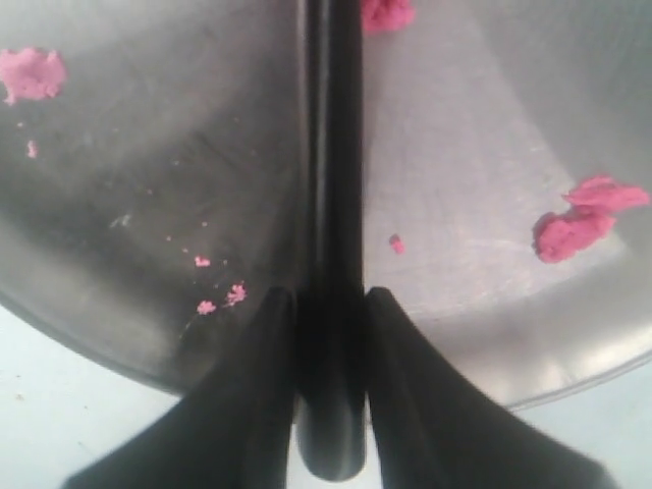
The distance between the lens and the point at (544, 176) is 5.3 inches.
The range from the camera to the point at (153, 142) is 4.8 inches.
The z-distance from the camera to the point at (283, 138) is 4.9 inches.
